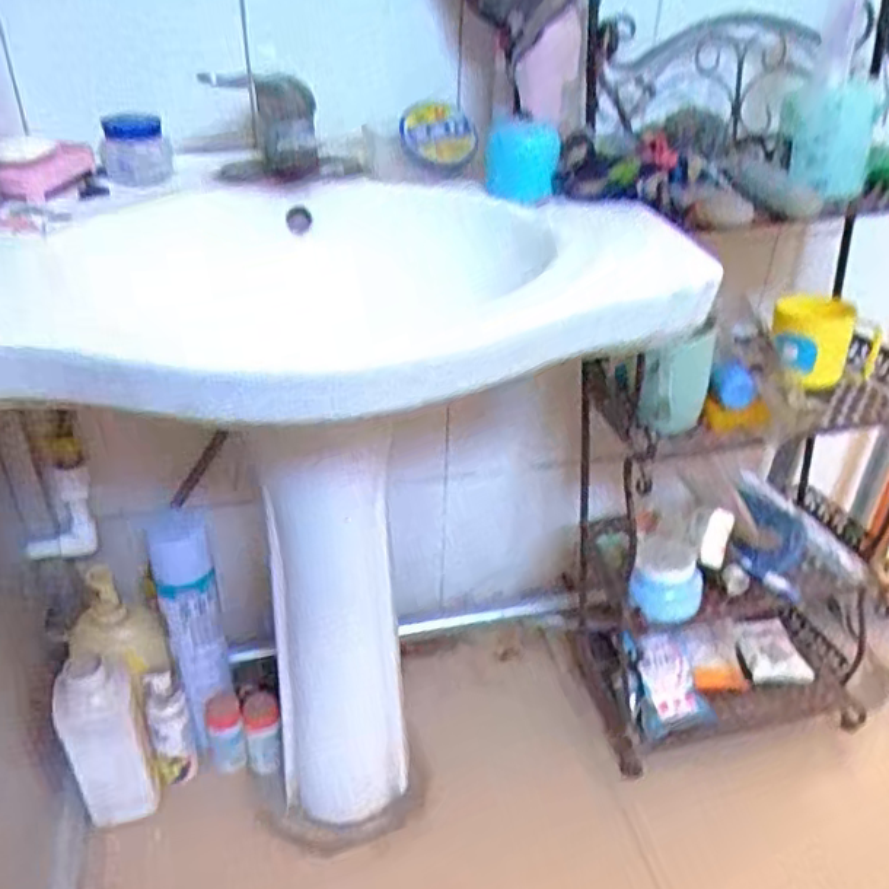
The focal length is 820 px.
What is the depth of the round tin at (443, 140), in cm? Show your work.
Edge pixels: (399, 135), (477, 135)
Physical size ≈ 7.4 cm
Size in the image = 477 - 399 = 78 px
Depth = focal length * physical size / size in the image = 820 * 7.4 / 78 = 77.8 cm
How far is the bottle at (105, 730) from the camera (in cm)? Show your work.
Edge pixels: (78, 653), (127, 823)
Physical size ≈ 19.8 cm
Size in the image = sqrt((127 - 78)^2 + (823 - 653)^2) = 177 px
Depth = focal length * physical size / size in the image = 820 * 19.8 / 177 = 91.7 cm
